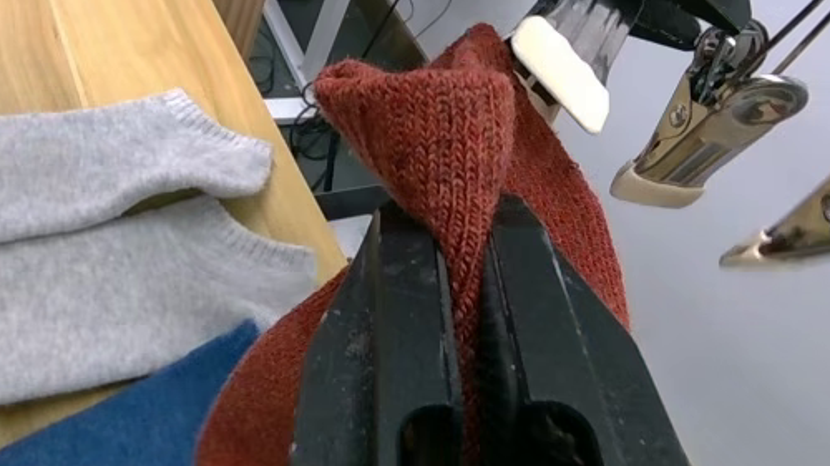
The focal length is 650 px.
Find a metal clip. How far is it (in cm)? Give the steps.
Pixel: (724, 105)
Edge pixels: (694, 57), (790, 116)
Apparent span = sqrt((790 - 694)^2 + (116 - 57)^2) = 113 px
Actual span: about 2.3 cm
Depth = focal length * actual span / apparent span = 650 * 2.3 / 113 = 13.2 cm
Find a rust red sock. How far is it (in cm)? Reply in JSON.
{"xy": [450, 131], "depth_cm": 7.7}
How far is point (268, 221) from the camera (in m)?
0.33
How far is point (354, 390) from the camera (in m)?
0.06
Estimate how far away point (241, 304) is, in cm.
28.4
